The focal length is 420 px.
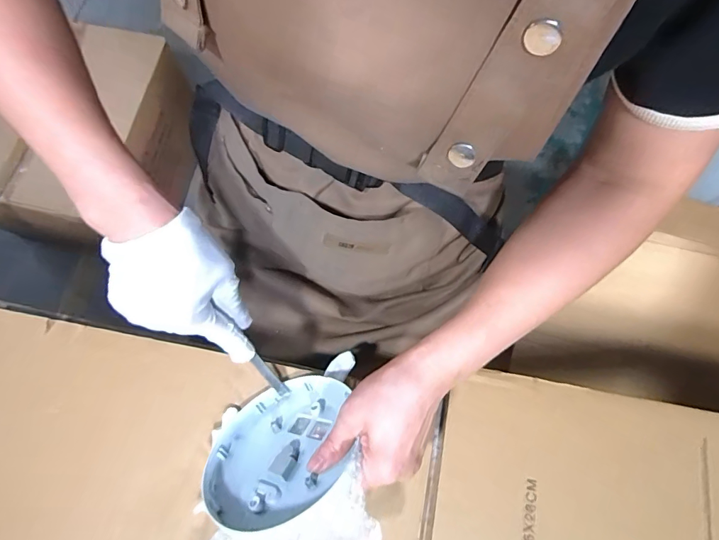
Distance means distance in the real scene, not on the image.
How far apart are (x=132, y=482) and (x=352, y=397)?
0.783ft

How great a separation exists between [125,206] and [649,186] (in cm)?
35.3

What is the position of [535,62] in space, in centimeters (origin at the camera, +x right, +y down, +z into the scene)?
(7.4, -8.7, 17.8)

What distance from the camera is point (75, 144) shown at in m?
0.267

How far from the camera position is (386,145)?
24.5 centimetres

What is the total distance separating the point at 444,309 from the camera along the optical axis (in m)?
0.461

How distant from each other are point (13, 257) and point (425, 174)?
5.338 ft

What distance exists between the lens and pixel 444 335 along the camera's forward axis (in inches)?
12.09

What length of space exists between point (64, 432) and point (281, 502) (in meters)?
0.240

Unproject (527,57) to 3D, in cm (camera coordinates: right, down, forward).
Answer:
(7.1, -8.9, 17.7)

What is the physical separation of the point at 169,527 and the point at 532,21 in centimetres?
44.3

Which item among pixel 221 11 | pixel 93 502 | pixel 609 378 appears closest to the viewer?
pixel 221 11

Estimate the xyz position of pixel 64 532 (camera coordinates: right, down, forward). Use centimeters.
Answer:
(-25.7, 22.9, 36.3)

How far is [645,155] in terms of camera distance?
0.284 metres

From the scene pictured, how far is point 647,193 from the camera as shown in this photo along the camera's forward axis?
284 millimetres

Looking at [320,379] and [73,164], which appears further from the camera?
[320,379]

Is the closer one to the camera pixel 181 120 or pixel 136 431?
pixel 136 431

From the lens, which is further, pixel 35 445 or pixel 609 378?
pixel 609 378

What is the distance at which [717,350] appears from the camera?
0.733m

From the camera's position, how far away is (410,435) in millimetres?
295

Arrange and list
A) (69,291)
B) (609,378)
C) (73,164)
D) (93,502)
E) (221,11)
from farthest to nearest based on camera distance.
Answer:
(69,291), (609,378), (93,502), (73,164), (221,11)

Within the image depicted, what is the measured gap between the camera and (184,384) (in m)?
0.410

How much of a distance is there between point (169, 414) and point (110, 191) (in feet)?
0.744
